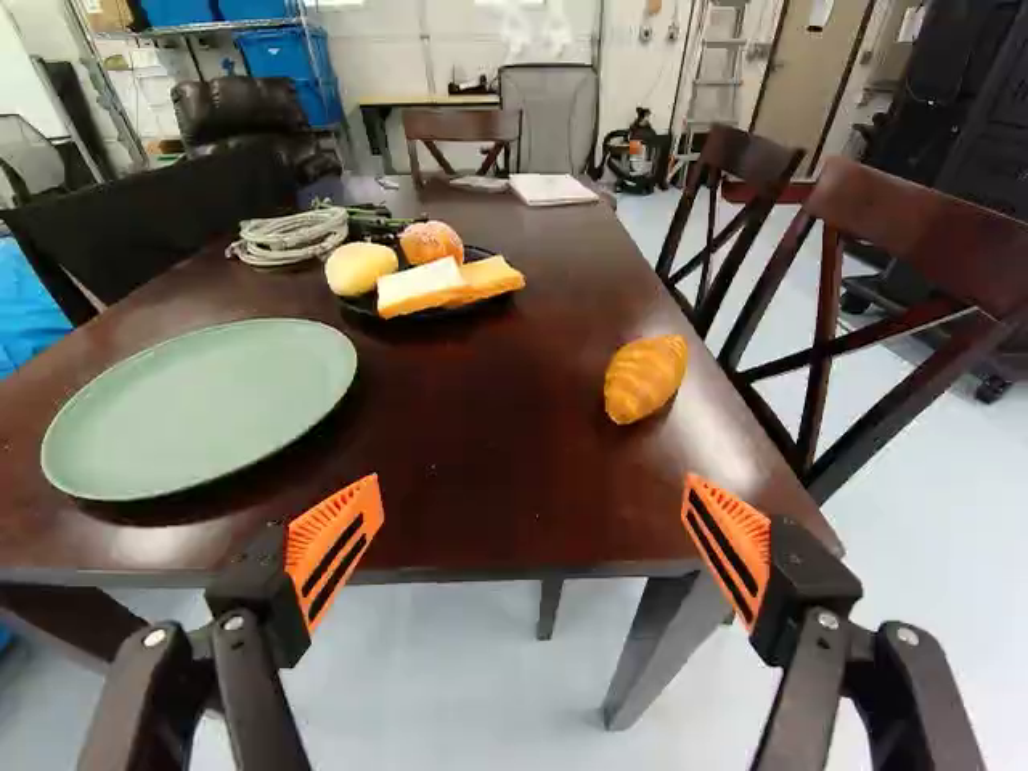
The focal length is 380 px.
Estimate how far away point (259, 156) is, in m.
0.796
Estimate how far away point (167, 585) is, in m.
0.244
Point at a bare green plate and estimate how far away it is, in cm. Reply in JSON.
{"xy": [209, 403], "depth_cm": 34.8}
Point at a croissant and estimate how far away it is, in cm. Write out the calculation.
Location: (644, 379)
Edges: (604, 379), (681, 379)
Apparent size = 681 - 604 = 77 px
True size ~ 7.2 cm
Depth = focal length * true size / apparent size = 380 * 7.2 / 77 = 35.5 cm
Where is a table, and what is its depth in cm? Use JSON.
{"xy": [516, 432], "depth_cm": 33.4}
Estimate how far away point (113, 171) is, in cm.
320.0
